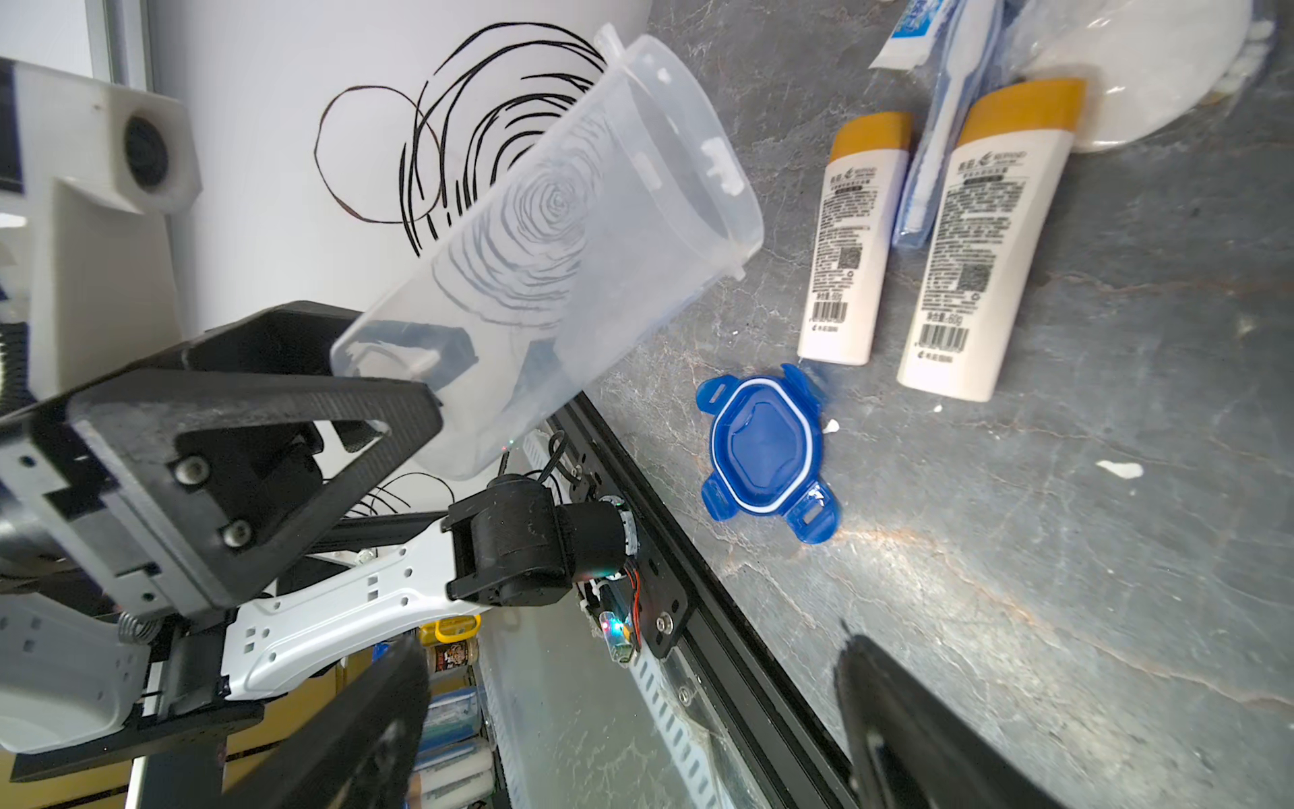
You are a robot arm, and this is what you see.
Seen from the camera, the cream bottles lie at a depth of 23.6 cm.
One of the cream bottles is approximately 3.7 cm in width.
